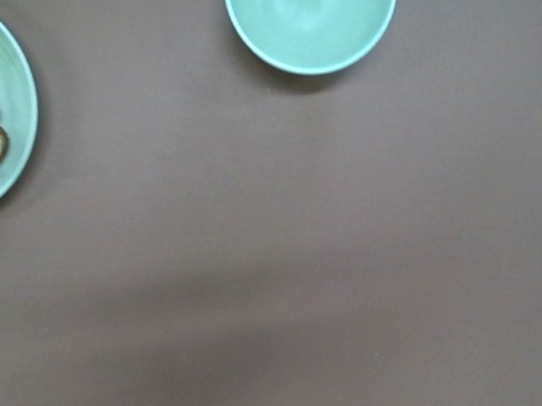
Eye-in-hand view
- Camera-to-point at [193, 133] range? Use inches. Just the number.
= 18.3
- Camera-to-point at [307, 208] range? Use inches. Just the number.
= 18.9
- Camera-to-point at [110, 188] range? Use inches. Just the number.
= 18.0
- Camera-to-point at [325, 393] range? Use inches. Just the number.
= 19.2
- Camera-to-point at [260, 169] range? Use inches. Just the number.
= 18.6
